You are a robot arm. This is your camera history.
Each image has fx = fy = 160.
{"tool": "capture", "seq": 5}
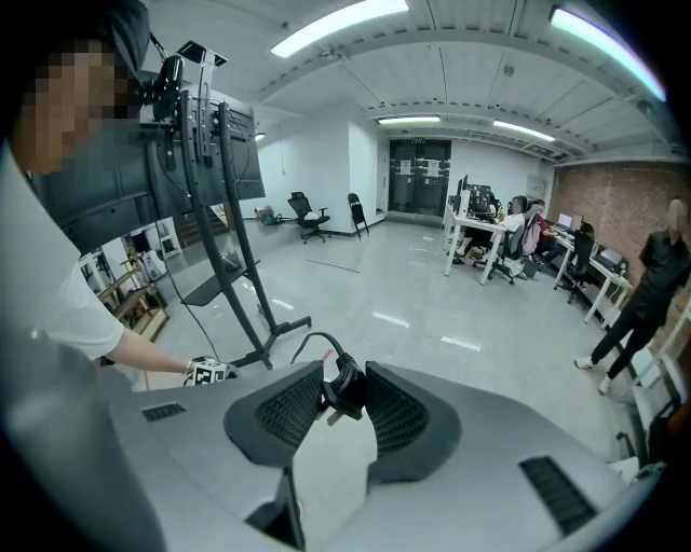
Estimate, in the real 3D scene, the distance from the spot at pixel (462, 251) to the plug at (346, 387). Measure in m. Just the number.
2.68
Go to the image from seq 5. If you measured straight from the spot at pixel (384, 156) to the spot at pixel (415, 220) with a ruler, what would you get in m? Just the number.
2.19
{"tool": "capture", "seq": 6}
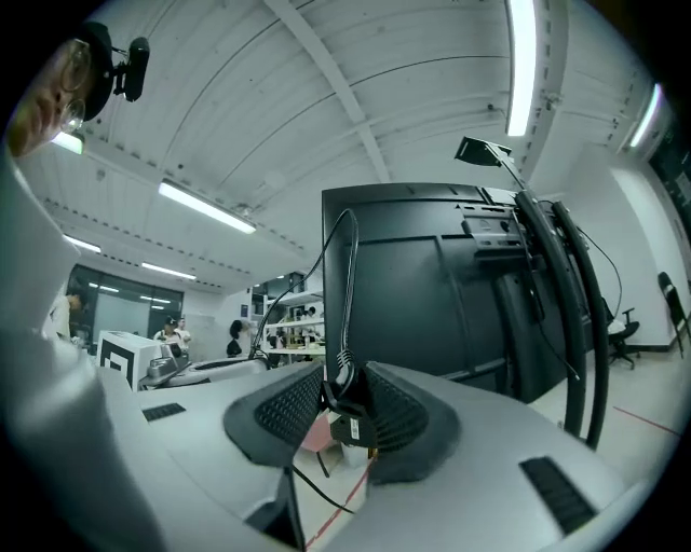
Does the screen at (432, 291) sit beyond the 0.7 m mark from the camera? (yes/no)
No.
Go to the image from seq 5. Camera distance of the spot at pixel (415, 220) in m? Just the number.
4.83
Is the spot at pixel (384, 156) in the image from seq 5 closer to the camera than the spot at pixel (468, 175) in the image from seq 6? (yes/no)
No.
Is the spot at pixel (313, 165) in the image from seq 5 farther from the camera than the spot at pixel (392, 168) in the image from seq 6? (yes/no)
Yes.
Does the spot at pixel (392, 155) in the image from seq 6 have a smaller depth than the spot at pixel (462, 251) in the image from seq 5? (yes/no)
Yes.
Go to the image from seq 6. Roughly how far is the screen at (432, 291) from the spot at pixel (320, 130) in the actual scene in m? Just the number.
1.66
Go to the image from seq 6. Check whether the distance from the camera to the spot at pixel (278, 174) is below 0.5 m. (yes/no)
No.
